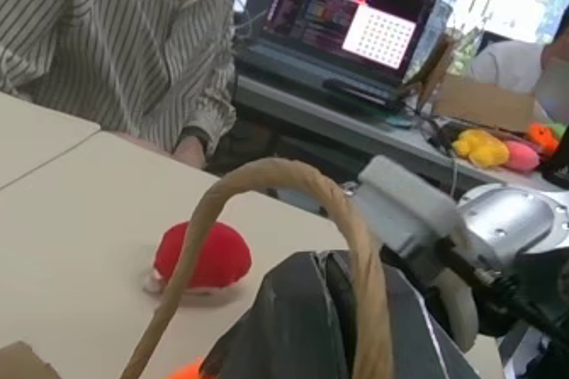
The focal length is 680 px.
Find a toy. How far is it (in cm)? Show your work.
Location: (474, 143)
Edge pixels: (459, 136), (505, 161)
Apparent size = √((505 − 459)² + (161 − 136)²) = 52 px
True size ≈ 9.5 cm
Distance from the camera = focal length × true size ÷ apparent size = 680 × 9.5 ÷ 52 = 124.2 cm
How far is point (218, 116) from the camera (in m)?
1.134
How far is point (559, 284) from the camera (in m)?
0.364
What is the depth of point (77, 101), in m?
0.944
